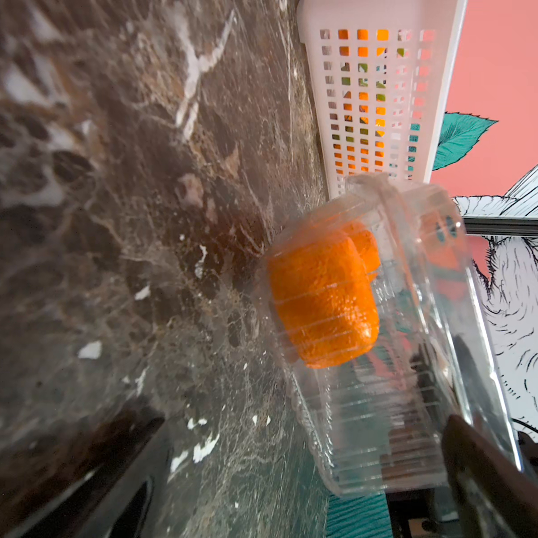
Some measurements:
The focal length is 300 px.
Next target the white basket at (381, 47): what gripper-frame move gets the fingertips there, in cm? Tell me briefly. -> 5.4cm right, 11.7cm up and 18.4cm forward to reach the white basket at (381, 47).
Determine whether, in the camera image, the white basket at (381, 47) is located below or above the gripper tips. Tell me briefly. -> In the camera image, the white basket at (381, 47) is above the gripper tips.
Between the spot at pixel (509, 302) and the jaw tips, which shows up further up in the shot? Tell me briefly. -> The spot at pixel (509, 302) is further up in the shot.
